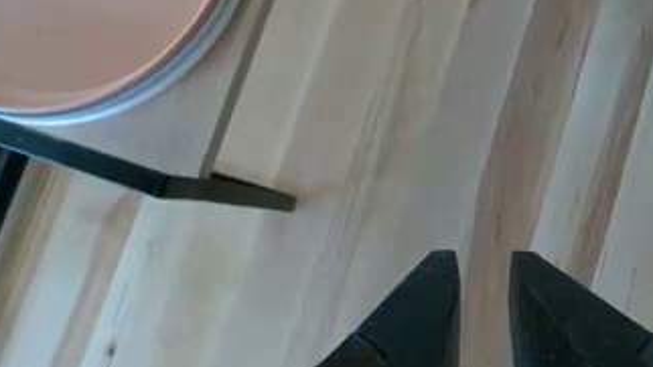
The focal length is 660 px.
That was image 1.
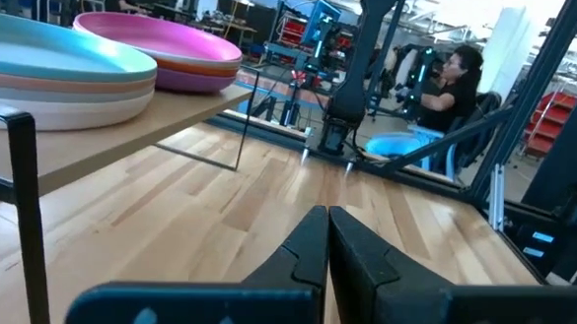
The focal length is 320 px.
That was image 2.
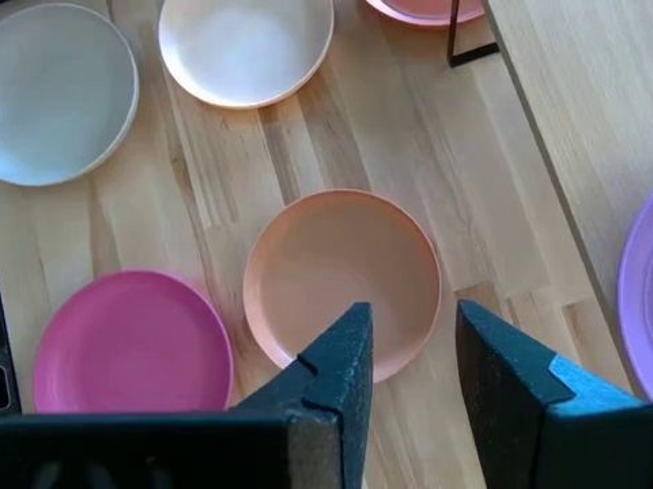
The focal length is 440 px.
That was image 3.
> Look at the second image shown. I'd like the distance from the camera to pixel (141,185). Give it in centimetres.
45.3 cm.
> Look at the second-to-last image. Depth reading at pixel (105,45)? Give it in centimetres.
32.0 cm.
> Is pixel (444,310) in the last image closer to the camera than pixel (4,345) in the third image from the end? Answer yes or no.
Yes.
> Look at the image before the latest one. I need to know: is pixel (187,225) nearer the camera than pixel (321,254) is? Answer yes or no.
No.
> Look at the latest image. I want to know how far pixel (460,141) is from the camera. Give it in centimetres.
43.0 cm.
